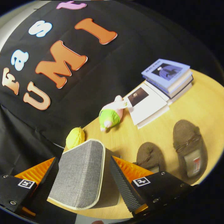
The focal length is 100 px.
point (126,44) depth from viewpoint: 22 inches
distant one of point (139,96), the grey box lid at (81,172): Point (139,96)
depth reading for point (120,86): 29 inches
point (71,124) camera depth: 37 inches
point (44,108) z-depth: 32 inches
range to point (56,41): 19 inches
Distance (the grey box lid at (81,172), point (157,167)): 9 inches
